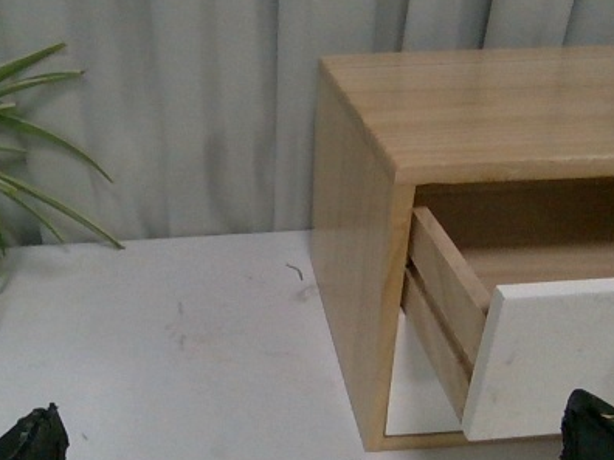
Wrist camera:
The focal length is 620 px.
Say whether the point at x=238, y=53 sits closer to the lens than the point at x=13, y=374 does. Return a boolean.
False

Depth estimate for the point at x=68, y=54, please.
56.7 cm.

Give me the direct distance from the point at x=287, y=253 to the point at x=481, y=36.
28.9 cm.

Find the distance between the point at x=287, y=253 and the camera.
67.2 cm.

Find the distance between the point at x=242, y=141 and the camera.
64.8 cm.

